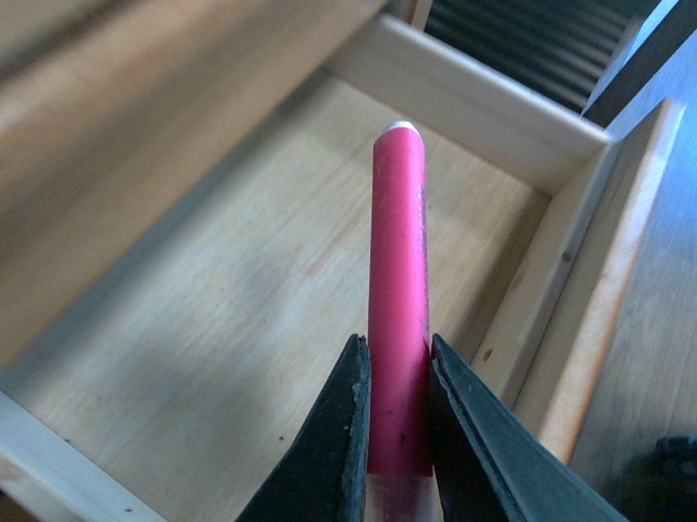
Q: Work out how far the spot at pixel (396,160) is from the spot at pixel (0,291). In mm, please.
A: ~124 millimetres
Q: What's the camera depth reading for the spot at pixel (141,434)? In mm, please.
A: ~245 millimetres
Q: What depth does the camera see the spot at pixel (296,47) at? In mm, please.
A: ~206 millimetres
Q: Estimate depth: the spot at pixel (257,260). In mm, please.
A: ~306 millimetres
Q: Give the depth of the spot at pixel (0,291) relative to the camera. In mm, please.
A: ~129 millimetres
Q: distance camera the spot at pixel (241,462)
In mm, please.
A: ~247 millimetres
Q: Give the depth of the spot at pixel (237,194) relative to the camera. In mm, please.
A: ~327 millimetres
